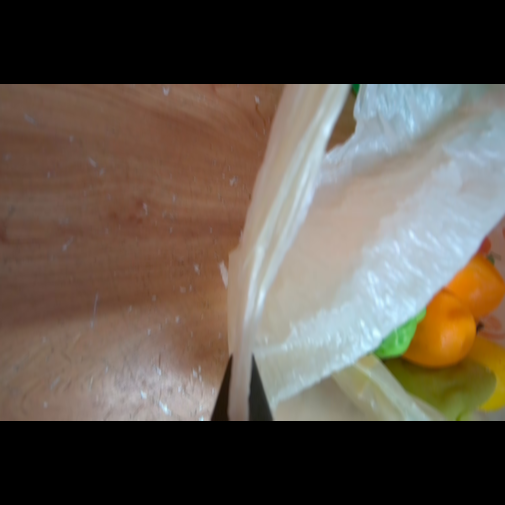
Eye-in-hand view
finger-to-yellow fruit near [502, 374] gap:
25.6 cm.
